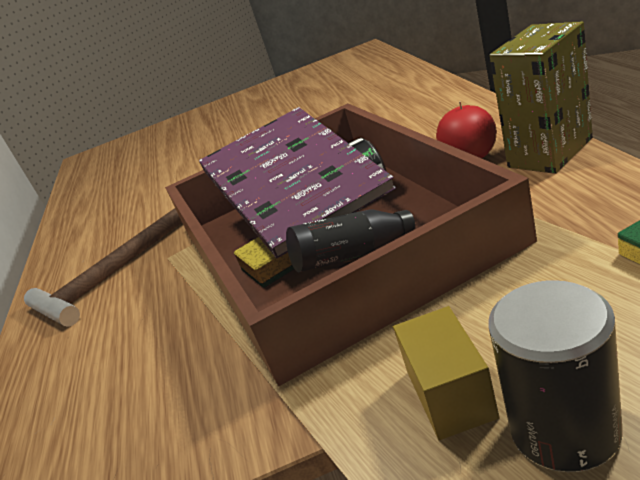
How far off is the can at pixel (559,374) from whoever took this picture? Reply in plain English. Approximately 35.4 centimeters.
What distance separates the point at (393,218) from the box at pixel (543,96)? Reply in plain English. About 22.3 centimeters apart.
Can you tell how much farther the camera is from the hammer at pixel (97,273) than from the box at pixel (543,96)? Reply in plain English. I'd say 15.1 centimeters.
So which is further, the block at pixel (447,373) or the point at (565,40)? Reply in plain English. It would be the point at (565,40).
